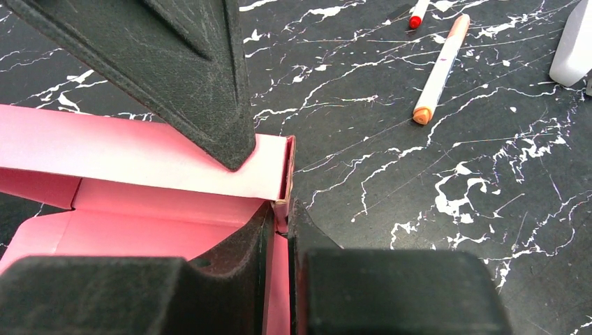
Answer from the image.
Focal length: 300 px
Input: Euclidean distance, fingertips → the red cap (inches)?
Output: 8.2
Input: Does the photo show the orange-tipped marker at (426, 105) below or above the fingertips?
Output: above
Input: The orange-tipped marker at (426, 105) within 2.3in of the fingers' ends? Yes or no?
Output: no
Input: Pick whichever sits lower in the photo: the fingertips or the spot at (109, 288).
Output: the spot at (109, 288)
